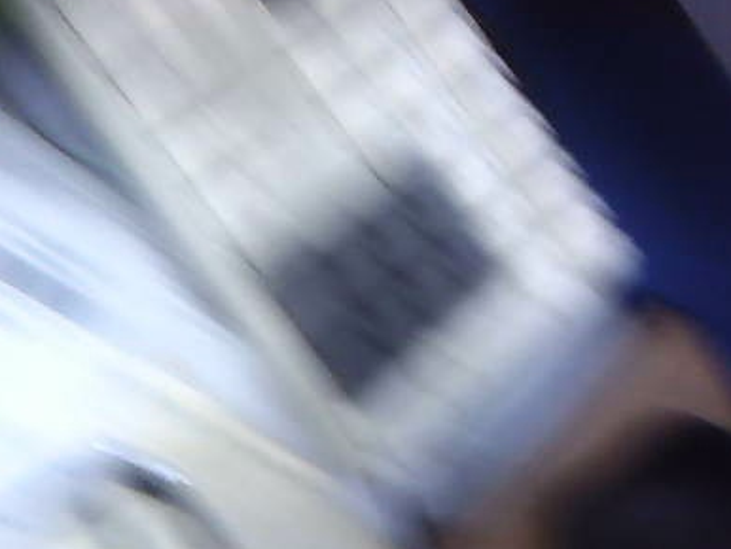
point (275, 404) z-depth (cm): 28
spatial distance point (275, 404) to point (722, 468) (cm): 17
point (716, 301) → point (506, 186) length (cm): 12
